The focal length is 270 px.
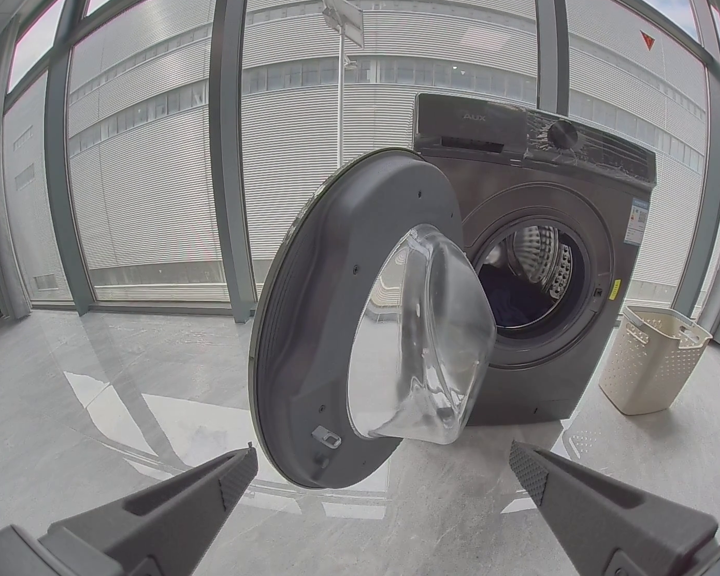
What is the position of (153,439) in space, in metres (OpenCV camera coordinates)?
(-0.654, 0.451, 0.637)

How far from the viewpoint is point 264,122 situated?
1.144 meters

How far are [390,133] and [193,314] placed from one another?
1.429 metres

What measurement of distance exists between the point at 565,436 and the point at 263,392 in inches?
36.10

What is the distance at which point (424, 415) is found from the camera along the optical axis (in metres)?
0.237

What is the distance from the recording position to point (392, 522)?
1.512 ft

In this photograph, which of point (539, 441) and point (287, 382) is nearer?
point (287, 382)

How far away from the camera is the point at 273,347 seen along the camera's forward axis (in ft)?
0.606

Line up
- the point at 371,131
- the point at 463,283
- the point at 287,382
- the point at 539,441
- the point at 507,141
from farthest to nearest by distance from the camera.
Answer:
the point at 371,131 → the point at 539,441 → the point at 507,141 → the point at 463,283 → the point at 287,382

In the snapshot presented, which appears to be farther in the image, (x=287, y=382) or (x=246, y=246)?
(x=246, y=246)

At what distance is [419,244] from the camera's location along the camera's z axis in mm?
275

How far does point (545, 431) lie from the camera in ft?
2.152

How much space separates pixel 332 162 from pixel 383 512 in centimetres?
131.2

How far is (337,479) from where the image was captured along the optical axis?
0.817 ft

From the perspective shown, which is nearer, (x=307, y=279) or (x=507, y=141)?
(x=307, y=279)

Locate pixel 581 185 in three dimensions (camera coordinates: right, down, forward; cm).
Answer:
(45.0, -22.3, 43.5)

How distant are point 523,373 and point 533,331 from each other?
0.376ft

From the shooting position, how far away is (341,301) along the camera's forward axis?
0.203 meters

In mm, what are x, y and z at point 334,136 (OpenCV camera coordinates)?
(-122, -691, 1150)

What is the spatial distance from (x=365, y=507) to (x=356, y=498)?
0.105ft

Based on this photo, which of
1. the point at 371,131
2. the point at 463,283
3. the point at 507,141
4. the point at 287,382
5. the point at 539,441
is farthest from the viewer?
the point at 371,131

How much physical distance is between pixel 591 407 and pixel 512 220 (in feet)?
2.643

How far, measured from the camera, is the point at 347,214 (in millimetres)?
196
